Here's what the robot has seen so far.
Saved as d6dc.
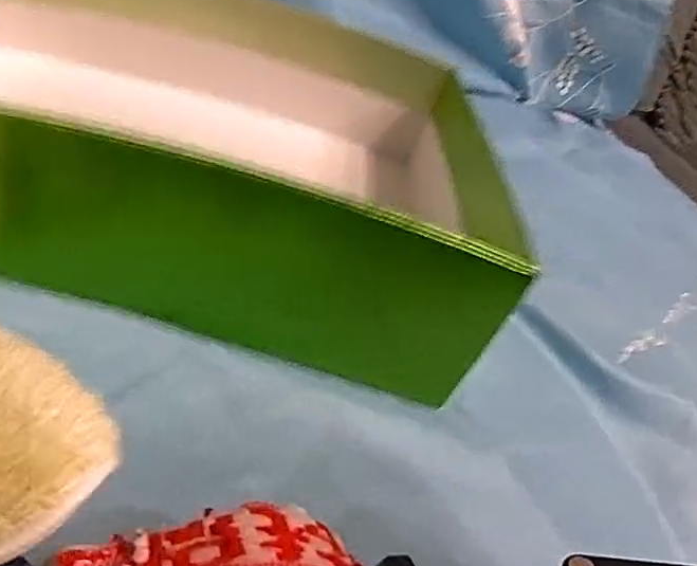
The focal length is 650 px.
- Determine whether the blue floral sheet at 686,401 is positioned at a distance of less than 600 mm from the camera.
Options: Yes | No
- Yes
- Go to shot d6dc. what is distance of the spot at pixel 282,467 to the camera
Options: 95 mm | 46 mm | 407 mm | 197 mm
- 197 mm
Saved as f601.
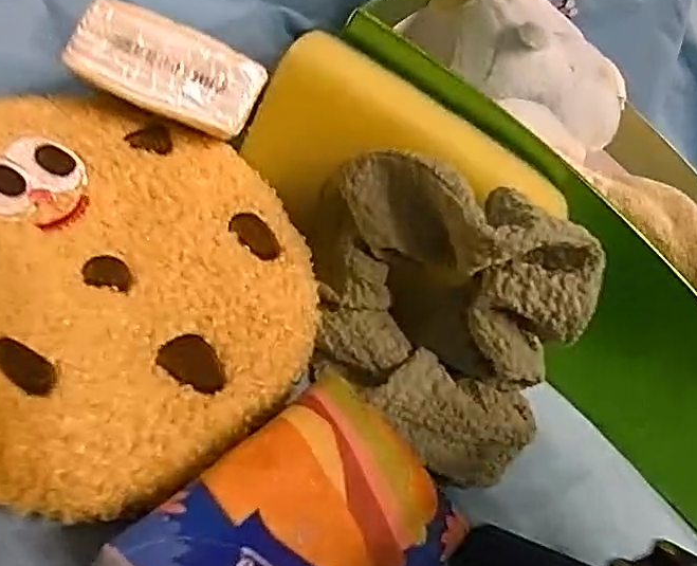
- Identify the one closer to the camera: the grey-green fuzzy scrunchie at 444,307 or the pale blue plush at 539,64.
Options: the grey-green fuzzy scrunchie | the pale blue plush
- the grey-green fuzzy scrunchie
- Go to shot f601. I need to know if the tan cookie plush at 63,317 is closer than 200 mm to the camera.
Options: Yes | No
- Yes
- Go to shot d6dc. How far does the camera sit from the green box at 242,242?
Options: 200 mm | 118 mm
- 200 mm
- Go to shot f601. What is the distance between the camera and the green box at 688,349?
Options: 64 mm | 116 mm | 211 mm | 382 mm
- 211 mm
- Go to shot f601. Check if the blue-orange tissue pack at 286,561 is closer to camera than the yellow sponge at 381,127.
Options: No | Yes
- Yes
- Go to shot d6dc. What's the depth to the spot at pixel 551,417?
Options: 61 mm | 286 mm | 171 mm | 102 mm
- 286 mm
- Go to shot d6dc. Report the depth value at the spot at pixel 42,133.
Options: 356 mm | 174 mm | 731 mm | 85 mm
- 174 mm
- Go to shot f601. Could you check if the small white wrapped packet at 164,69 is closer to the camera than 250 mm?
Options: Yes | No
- Yes
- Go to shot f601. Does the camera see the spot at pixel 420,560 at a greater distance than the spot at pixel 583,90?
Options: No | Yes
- No
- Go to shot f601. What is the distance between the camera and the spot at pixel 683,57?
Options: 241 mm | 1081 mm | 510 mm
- 510 mm
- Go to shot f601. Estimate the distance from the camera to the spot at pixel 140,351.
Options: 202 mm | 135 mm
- 135 mm
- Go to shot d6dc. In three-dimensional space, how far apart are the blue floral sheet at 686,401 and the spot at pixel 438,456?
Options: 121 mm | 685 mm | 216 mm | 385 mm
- 216 mm
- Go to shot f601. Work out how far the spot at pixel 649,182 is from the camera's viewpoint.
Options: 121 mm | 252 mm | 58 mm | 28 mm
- 252 mm
